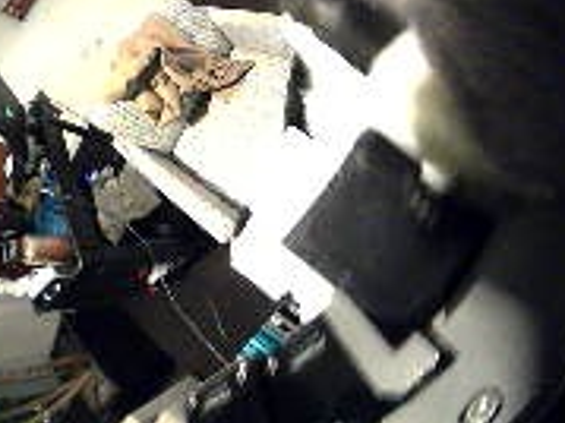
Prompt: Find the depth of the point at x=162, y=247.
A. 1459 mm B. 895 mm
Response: B

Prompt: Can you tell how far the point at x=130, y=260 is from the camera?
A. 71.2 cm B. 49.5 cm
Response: A

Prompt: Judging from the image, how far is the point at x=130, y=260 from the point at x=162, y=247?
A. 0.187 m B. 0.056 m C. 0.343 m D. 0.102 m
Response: A

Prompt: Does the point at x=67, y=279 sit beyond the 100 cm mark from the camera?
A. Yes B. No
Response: B

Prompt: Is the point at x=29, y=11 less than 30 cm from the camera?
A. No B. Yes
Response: A

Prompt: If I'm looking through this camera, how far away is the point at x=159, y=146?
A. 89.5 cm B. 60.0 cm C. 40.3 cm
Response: A

